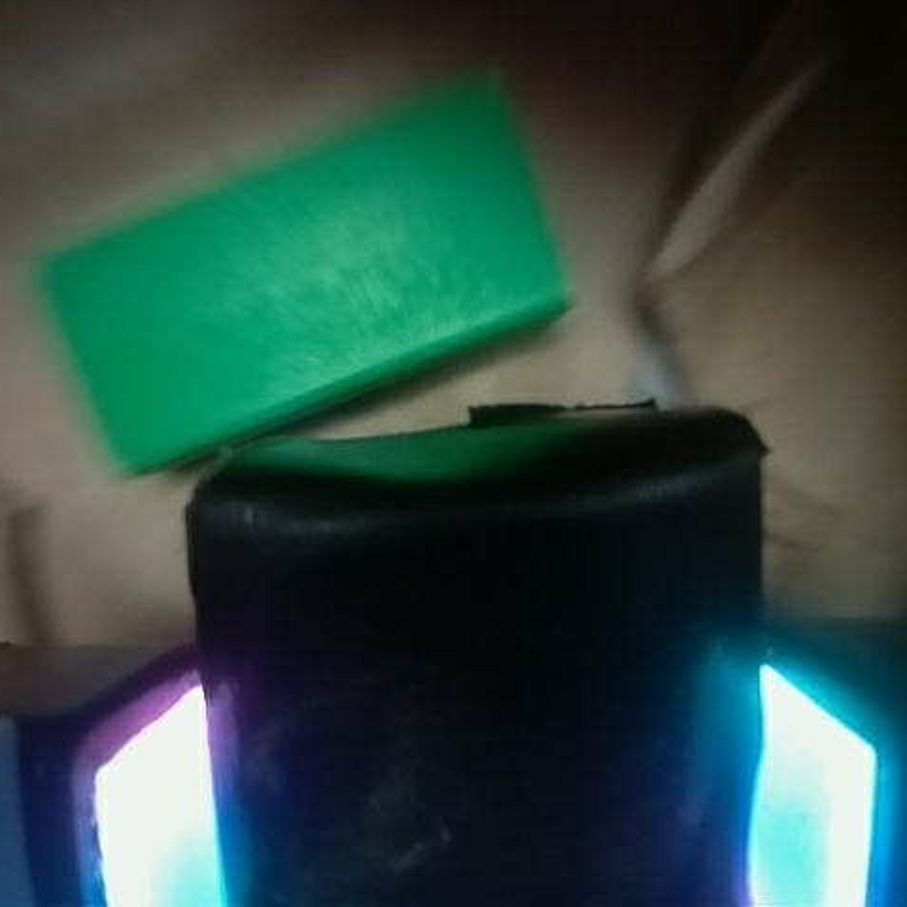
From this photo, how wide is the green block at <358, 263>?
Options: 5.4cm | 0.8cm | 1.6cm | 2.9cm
2.9cm
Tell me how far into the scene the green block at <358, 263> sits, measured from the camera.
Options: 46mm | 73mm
73mm
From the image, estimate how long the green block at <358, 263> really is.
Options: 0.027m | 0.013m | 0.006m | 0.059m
0.059m
